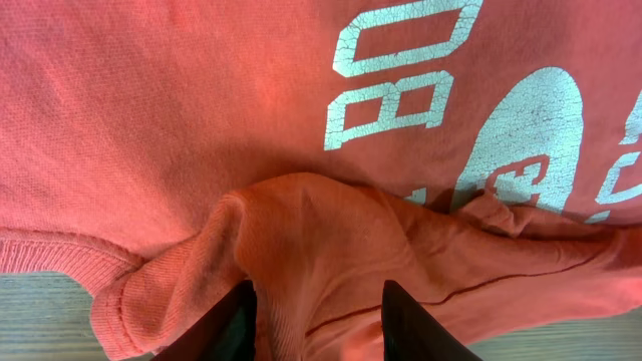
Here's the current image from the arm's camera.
Give the lateral move that would center the gripper on the red cloth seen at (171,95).
[a] left 40 mm
[b] right 40 mm
a
Looking down the gripper's axis, how far ahead of the tips is the red cloth in millimeters?
18 mm
Up-down offset from the TCP line to the red cloth, per the wrist camera?
[a] down 54 mm
[b] up 54 mm
b
